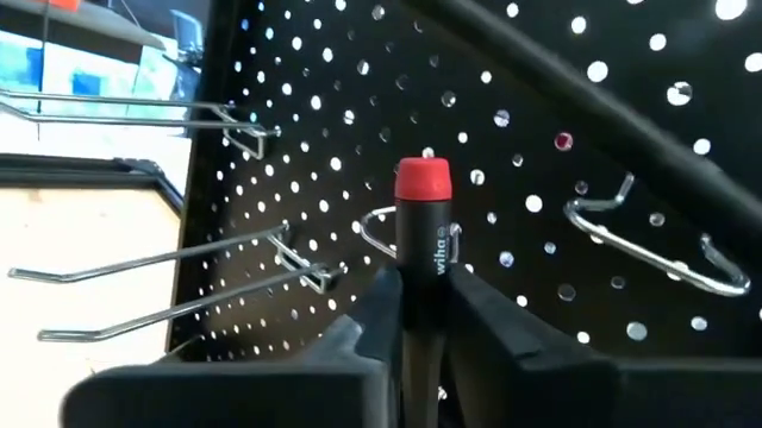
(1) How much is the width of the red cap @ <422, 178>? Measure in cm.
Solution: 1.4 centimeters.
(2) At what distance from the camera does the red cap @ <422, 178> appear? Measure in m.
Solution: 0.097 meters.
